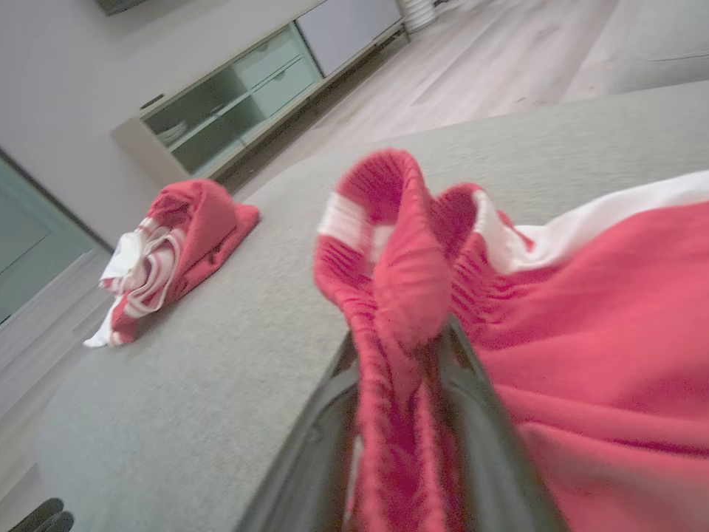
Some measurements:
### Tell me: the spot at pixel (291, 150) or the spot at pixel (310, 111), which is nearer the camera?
The spot at pixel (291, 150)

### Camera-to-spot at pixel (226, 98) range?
1.99 m

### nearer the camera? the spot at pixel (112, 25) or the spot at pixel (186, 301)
The spot at pixel (186, 301)

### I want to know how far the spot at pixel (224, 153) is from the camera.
1.97 m

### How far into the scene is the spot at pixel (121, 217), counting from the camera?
1.95 m

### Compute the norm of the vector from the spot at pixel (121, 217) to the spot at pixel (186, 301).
1.90 m

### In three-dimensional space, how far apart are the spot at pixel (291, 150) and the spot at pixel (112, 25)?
0.94 m

